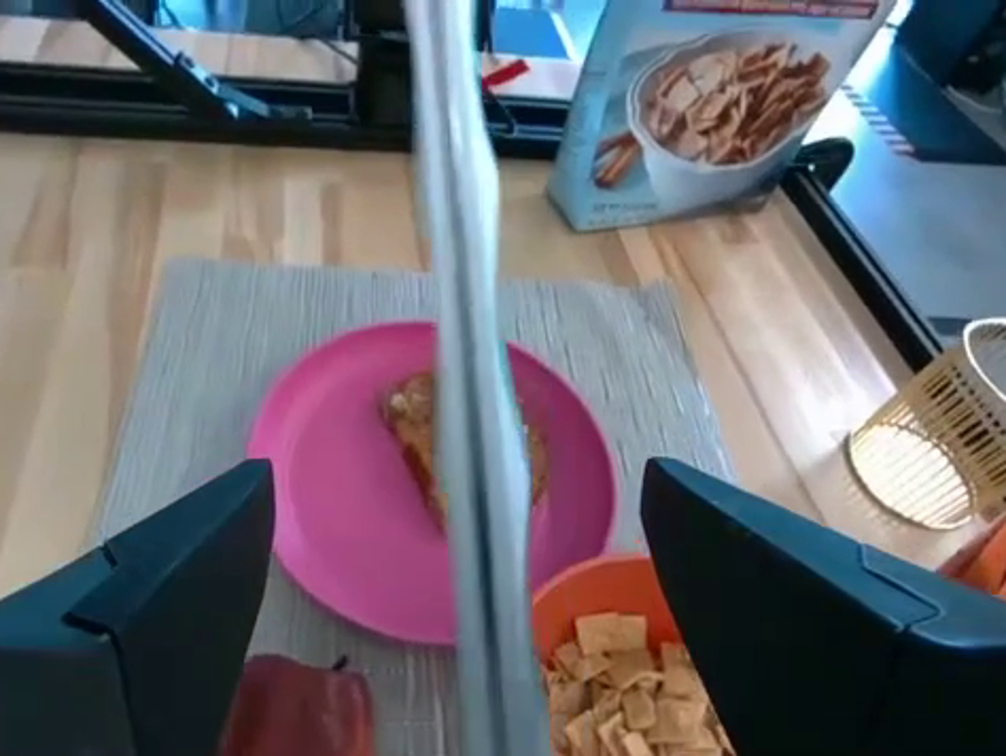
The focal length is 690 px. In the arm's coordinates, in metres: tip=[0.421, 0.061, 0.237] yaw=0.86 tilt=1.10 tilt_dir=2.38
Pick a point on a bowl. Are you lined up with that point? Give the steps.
Bowl: pixel (610, 582)
Spot straight below the gripper: below the image
Offset right in the image ≈ 0.095 m
Offset up in the image ≈ 0.078 m
Image right, in the arm's axes = (cos(yaw), sin(yaw)) = (cos(0.86), sin(0.86)) = (0.652, 0.758)
Image up, in the arm's axes = (-sin(yaw), cos(yaw)) = (-0.758, 0.652)
Move = offset right × image right + offset up × image up = 0.095 × (0.652, 0.758) + 0.078 × (-0.758, 0.652) = (0.003, 0.123) m
New position = tip + move = (0.421, 0.061) + (0.003, 0.123) = (0.424, 0.184) m
Distance to move = √(0.003² + 0.123²) = 0.123 m
Lined up (within 0.02 m)? 0.123 ≥ 0.02, so no
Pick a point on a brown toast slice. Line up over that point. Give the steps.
Brown toast slice: pixel (410, 400)
Spot straight below the gripper: below the image
Offset right in the image ≈ 0.009 m
Offset up in the image ≈ 0.198 m
Image right, in the arm's axes = (cos(yaw), sin(yaw)) = (cos(0.86), sin(0.86)) = (0.652, 0.758)
Image up, in the arm's axes = (-sin(yaw), cos(yaw)) = (-0.758, 0.652)
Move = offset right × image right + offset up × image up = 0.009 × (0.652, 0.758) + 0.198 × (-0.758, 0.652) = (-0.144, 0.136) m
New position = tip + move = (0.421, 0.061) + (-0.144, 0.136) = (0.277, 0.197) m
Distance to move = √((-0.144)² + 0.136²) = 0.198 m
Lined up before moving (within 0.02 m)? 0.198 ≥ 0.02, so no
